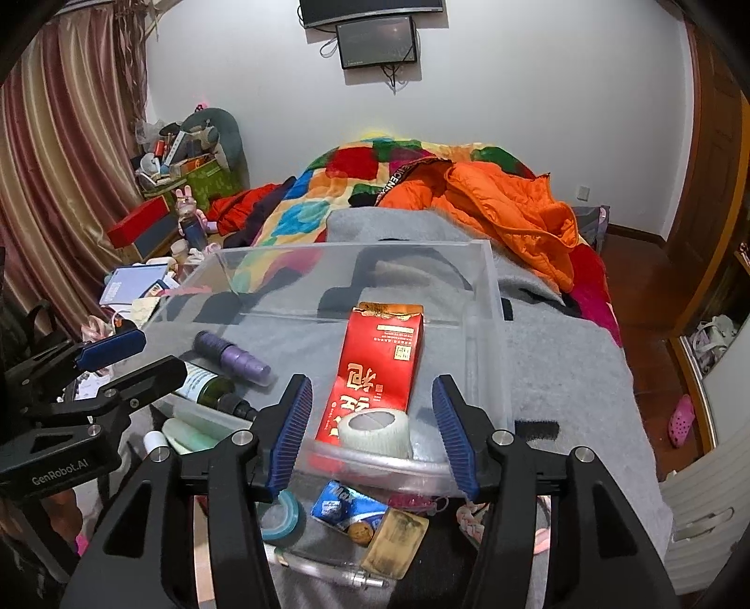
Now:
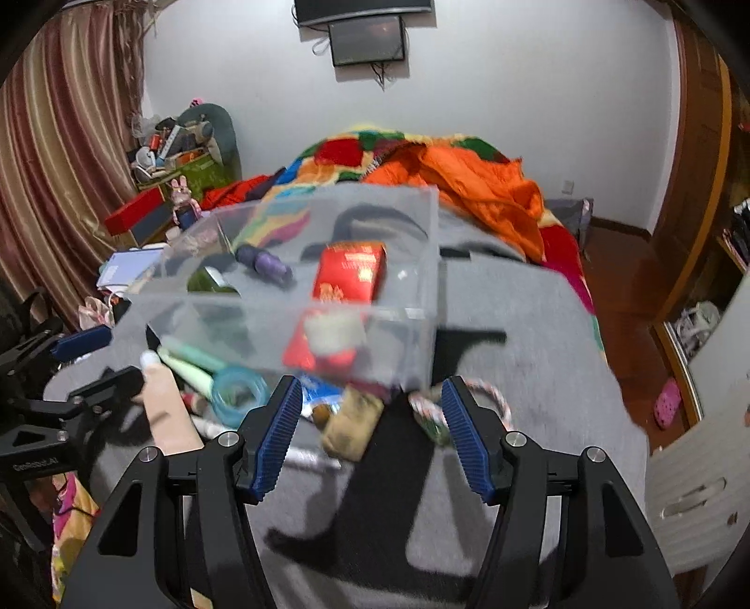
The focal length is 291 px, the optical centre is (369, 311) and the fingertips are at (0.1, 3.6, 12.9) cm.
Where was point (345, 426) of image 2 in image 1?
[387, 551]
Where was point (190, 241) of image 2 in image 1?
[193, 282]
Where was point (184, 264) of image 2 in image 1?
[187, 305]
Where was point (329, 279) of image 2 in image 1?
[358, 357]
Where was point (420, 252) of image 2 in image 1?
[462, 311]
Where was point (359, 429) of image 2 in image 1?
[403, 551]
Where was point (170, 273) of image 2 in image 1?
[172, 316]
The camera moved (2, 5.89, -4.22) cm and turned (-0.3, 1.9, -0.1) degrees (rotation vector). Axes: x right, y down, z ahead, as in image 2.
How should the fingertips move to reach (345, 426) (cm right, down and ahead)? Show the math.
Match in image 1: (387, 551)
Lens distortion: too large to triangulate
Depth: about 15.6 cm
Right of the camera: about -1.4 cm
Down from the camera: about 6.6 cm
From the fingertips = (right, down, depth) - fingertips = (-1.4, 6.6, 15.6) - (0.1, 3.6, 12.9) = (-1.5, 3.0, 2.7) cm
Would the fingertips close on that exact spot? no
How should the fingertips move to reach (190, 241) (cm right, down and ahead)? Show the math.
Match in image 1: (193, 282)
Lens distortion: too large to triangulate
Depth: about 26.7 cm
Right of the camera: about -19.6 cm
Down from the camera: about -7.7 cm
From the fingertips = (right, down, depth) - fingertips = (-19.6, -7.7, 26.7) - (0.1, 3.6, 12.9) = (-19.7, -11.3, 13.8) cm
Would the fingertips close on that exact spot? no
